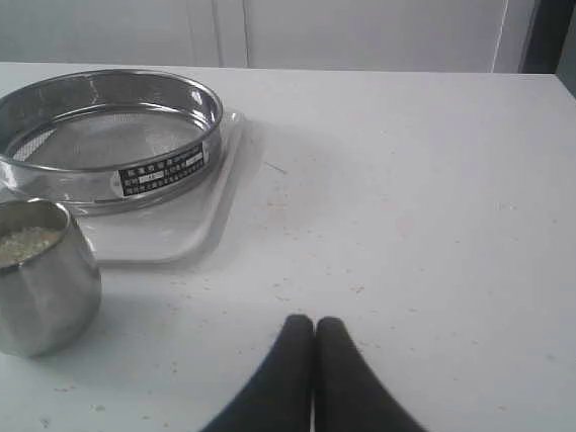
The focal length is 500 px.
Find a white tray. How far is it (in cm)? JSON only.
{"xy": [185, 228], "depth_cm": 41.5}
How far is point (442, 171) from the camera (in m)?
0.482
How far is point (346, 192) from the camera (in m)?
0.456
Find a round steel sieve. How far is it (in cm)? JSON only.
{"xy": [102, 138], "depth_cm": 52.0}
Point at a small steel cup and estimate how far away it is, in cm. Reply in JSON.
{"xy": [36, 277], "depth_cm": 27.5}
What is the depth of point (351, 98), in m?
0.623
